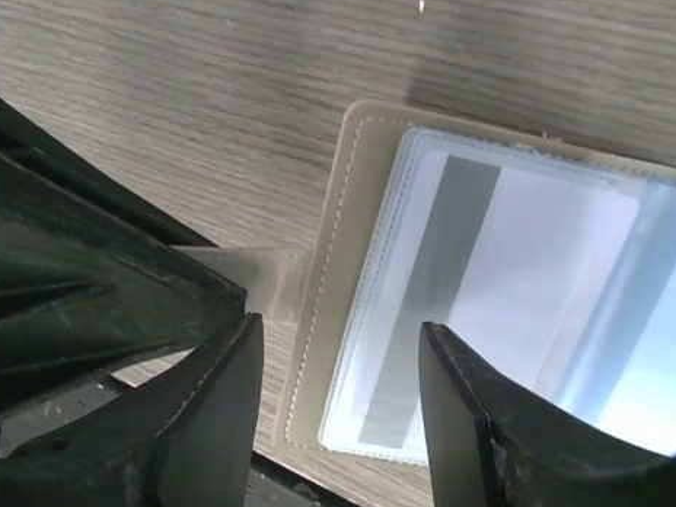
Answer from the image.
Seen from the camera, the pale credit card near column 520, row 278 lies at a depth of 15.8cm.
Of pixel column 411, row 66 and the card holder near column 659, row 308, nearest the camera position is the card holder near column 659, row 308.
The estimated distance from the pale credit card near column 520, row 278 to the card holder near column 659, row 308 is 3.3cm.
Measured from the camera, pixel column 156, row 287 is 13.6cm away.
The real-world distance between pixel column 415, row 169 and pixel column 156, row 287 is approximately 6.4cm.
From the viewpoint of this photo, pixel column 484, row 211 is 15.0cm away.
